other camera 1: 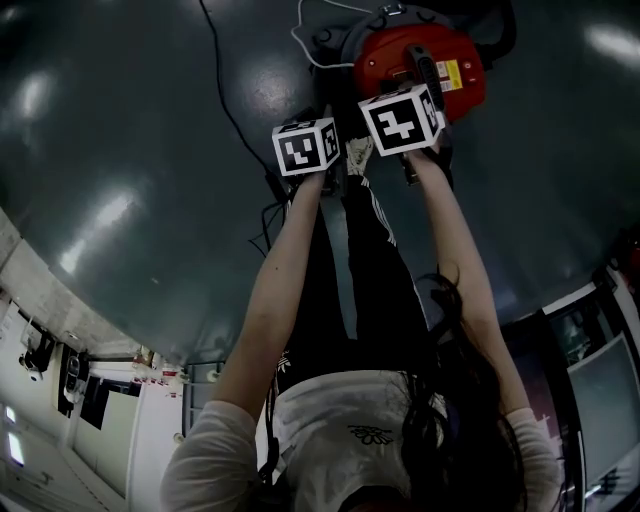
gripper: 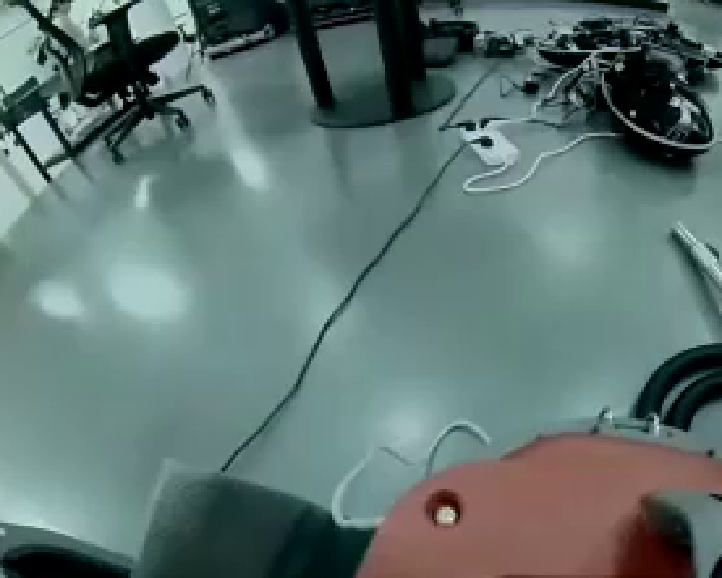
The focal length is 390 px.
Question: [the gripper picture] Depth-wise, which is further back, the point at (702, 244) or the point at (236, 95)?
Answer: The point at (236, 95).

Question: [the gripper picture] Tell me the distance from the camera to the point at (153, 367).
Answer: 833mm.

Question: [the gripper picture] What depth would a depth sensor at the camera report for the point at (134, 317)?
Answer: 981mm.

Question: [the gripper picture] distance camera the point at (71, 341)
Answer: 1014mm.

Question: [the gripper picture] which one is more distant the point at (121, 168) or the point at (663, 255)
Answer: The point at (121, 168).

